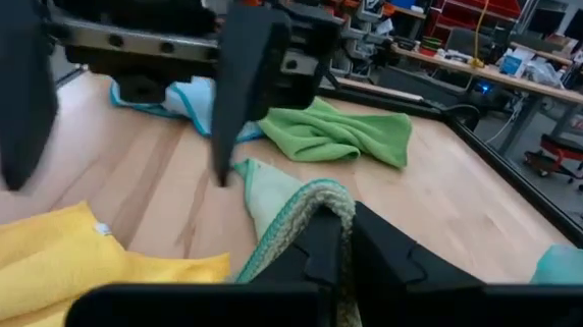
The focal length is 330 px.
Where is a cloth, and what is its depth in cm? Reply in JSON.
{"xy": [318, 134], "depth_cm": 49.3}
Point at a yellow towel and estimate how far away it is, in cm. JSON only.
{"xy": [53, 257], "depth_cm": 21.8}
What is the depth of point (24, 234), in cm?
23.6
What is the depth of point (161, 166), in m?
0.37
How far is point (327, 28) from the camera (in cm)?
16.1
